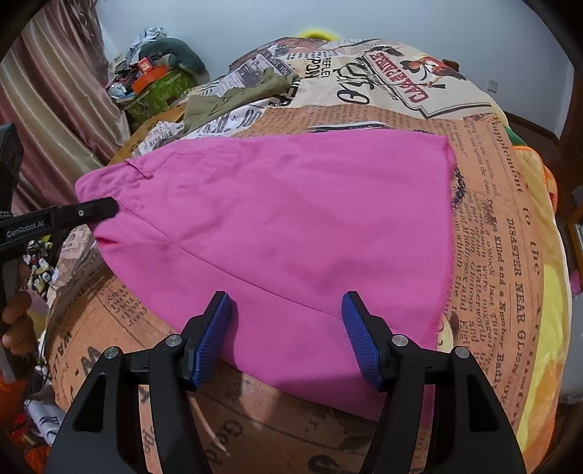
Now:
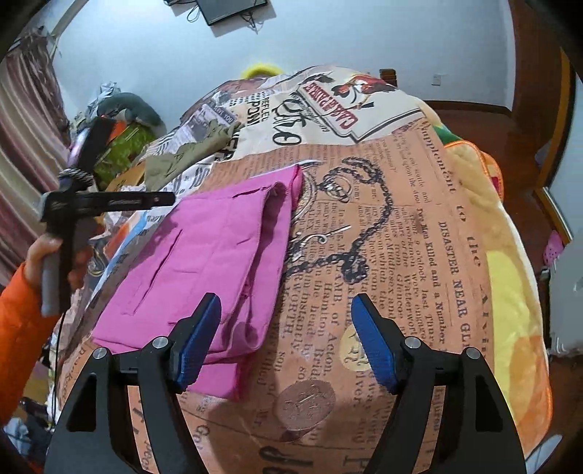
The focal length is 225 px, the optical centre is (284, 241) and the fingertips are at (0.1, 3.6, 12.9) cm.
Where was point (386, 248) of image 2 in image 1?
[462, 230]
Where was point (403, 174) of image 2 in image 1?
[474, 160]
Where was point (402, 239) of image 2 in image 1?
[475, 225]
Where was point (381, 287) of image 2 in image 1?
[457, 272]
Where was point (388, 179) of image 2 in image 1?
[459, 161]
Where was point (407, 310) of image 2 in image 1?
[476, 304]
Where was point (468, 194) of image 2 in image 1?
[532, 200]
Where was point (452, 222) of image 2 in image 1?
[518, 222]
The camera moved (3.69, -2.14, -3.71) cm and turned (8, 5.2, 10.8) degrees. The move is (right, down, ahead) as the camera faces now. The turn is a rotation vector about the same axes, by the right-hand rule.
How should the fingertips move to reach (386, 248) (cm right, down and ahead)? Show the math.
Same point in image 1: (462, 230)
Lens distortion: too large to triangulate
Depth by eye: about 19.6 cm
Right of the camera: about 9.6 cm
Down from the camera: about 0.6 cm
Offset = (right, down, depth) - fingertips = (9.6, 0.6, 19.6) - (0.1, 3.6, 12.9) = (9.5, -3.0, 6.7) cm
Would the fingertips close on that exact spot? no
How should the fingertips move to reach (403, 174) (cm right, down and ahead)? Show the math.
Same point in image 1: (474, 160)
Lens distortion: too large to triangulate
Depth by eye: about 26.0 cm
Right of the camera: about 15.9 cm
Down from the camera: about -9.0 cm
Offset = (right, down, depth) - fingertips = (15.9, -9.0, 26.0) - (0.1, 3.6, 12.9) = (15.8, -12.6, 13.1) cm
Would the fingertips close on that exact spot? no
